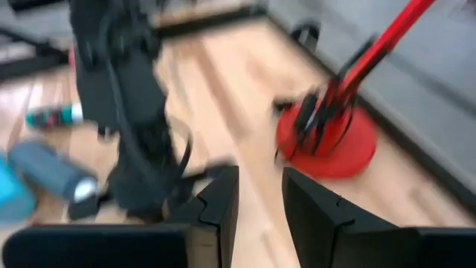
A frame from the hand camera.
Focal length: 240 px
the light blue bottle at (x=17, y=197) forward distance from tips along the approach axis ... 16.6 cm
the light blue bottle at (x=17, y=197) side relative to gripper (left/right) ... Left
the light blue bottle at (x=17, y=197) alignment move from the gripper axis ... Left: 29.6 cm and down: 12.9 cm
